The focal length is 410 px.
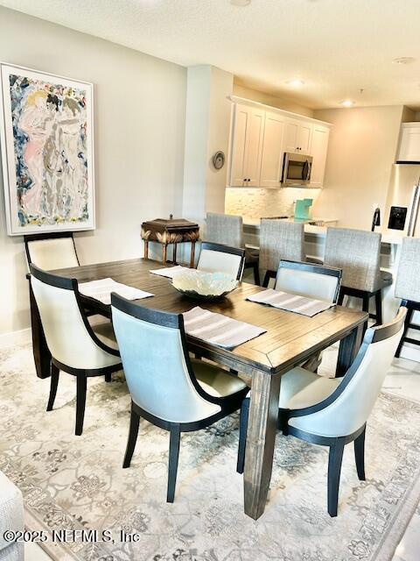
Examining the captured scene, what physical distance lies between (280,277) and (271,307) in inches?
21.8

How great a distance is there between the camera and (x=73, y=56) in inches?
136

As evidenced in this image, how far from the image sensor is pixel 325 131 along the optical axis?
6.46 m

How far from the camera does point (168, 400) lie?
5.63 feet

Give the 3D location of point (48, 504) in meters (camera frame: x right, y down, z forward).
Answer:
(-0.71, 0.99, 1.80)

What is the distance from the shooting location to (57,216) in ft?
11.6

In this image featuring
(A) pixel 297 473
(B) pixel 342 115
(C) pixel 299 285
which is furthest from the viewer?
(B) pixel 342 115

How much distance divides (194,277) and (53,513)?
1394mm

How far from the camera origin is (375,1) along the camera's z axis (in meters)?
2.59

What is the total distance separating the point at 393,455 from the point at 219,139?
3612 mm

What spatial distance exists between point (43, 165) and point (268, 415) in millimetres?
2773

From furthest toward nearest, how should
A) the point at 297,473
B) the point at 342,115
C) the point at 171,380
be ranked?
1. the point at 342,115
2. the point at 297,473
3. the point at 171,380

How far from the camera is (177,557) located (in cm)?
157

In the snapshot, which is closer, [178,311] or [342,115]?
[178,311]

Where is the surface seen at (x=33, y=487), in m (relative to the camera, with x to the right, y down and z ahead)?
(-0.82, 0.96, 1.89)

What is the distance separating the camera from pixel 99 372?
7.24ft

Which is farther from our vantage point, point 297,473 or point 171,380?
point 297,473

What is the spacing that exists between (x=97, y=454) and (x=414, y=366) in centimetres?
262

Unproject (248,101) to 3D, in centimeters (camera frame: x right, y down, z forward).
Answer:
(45, -213, 486)

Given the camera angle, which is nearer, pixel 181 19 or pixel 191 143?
pixel 181 19

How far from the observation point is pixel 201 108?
14.6 feet

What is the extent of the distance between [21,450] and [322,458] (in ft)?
5.27

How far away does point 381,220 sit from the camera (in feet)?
20.8
